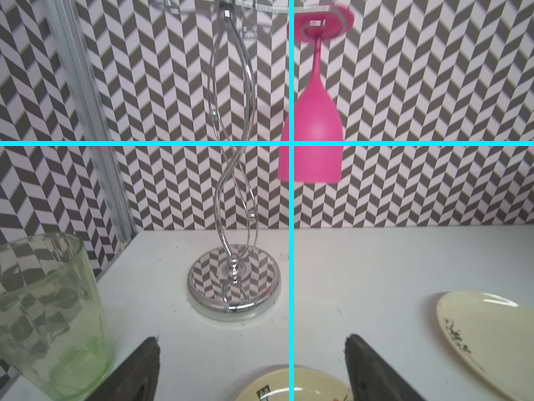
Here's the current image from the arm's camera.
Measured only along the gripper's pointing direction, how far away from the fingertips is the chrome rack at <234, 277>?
About 211 mm along the axis.

